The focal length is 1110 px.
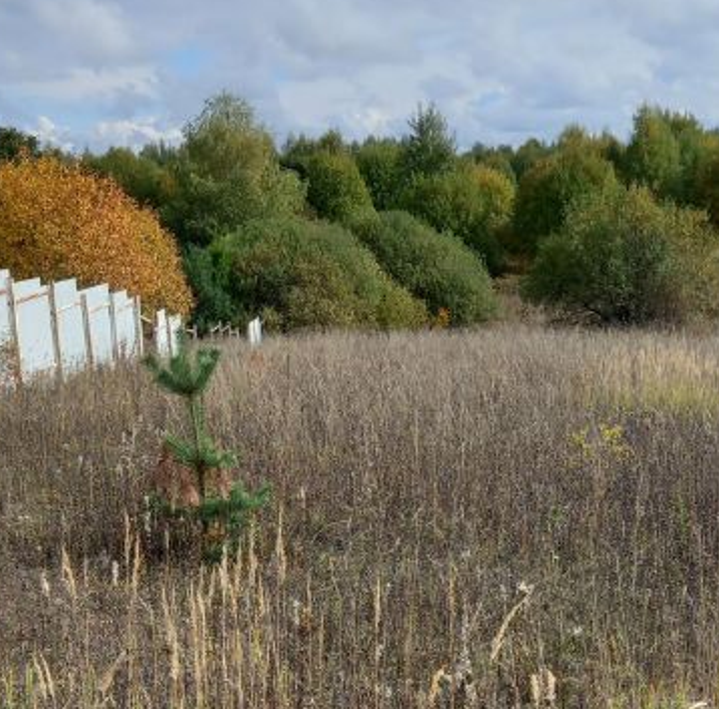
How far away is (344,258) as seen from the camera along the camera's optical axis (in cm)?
2531

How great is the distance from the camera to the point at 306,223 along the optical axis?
87.2 feet

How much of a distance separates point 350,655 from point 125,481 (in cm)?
297

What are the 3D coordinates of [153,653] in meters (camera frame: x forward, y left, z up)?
(4.30, 0.79, -1.14)

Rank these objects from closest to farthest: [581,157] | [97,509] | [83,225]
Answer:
[97,509]
[83,225]
[581,157]

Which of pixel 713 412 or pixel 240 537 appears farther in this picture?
pixel 713 412

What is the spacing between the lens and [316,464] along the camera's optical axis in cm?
722

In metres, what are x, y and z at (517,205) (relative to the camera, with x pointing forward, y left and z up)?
(41.59, -5.93, 5.62)

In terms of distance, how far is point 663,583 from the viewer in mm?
5364

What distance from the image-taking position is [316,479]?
23.0ft

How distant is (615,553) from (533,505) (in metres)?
0.86

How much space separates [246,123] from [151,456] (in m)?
34.5

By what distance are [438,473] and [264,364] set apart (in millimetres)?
5435

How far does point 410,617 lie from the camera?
4.13 metres

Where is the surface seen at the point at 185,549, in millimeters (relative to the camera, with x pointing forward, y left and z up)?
(5948, 923, -1026)

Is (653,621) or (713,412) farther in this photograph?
(713,412)

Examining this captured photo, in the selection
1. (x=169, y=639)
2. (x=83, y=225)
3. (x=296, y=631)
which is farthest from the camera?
(x=83, y=225)

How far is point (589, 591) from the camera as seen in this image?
5210 millimetres

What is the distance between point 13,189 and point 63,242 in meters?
1.31

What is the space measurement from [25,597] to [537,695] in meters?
2.99

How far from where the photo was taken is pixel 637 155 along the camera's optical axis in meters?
43.9

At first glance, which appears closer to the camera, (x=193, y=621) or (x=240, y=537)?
(x=193, y=621)

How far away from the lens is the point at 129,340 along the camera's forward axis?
20.2 metres
